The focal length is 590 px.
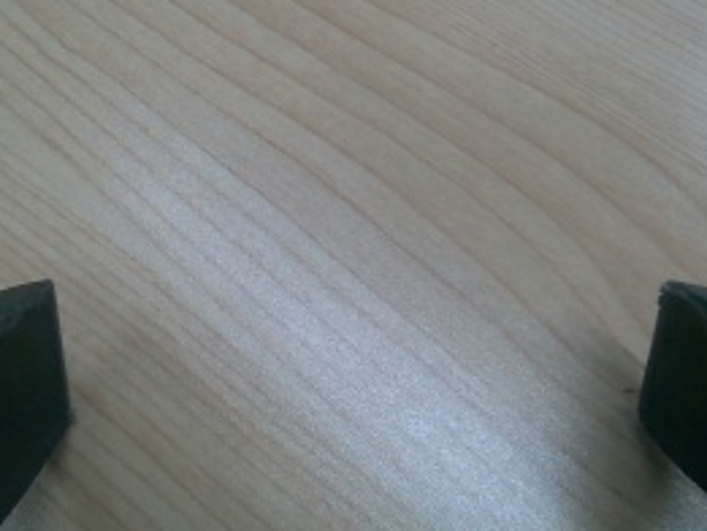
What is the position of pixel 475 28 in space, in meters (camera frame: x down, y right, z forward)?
(-0.055, 0.028, 0.139)

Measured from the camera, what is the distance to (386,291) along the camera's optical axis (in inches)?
4.20

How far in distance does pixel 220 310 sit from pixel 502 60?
3.31 inches

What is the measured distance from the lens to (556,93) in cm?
13.1

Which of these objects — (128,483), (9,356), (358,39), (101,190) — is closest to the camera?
(9,356)

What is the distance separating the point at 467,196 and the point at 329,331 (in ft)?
0.129

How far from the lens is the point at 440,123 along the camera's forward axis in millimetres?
125

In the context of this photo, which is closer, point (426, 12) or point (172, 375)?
point (172, 375)

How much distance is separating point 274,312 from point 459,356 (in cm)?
3.2

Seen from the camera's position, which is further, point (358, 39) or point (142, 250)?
point (358, 39)

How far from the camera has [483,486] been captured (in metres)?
0.093

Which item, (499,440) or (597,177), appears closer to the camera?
(499,440)

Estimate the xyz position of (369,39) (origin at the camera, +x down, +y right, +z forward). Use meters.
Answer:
(-0.051, 0.003, 0.135)

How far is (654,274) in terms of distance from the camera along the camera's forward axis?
0.370 feet

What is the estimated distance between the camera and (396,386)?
0.325 feet

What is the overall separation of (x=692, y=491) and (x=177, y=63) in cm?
12.5

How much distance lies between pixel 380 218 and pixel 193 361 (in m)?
0.044

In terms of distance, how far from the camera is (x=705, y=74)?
13.7cm

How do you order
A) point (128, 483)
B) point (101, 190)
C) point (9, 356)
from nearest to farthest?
point (9, 356) < point (128, 483) < point (101, 190)

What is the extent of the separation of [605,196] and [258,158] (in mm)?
69

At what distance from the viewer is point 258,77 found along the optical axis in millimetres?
127

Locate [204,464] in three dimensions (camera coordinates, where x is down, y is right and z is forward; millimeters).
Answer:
(31, -24, 91)

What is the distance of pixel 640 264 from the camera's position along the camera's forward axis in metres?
0.113
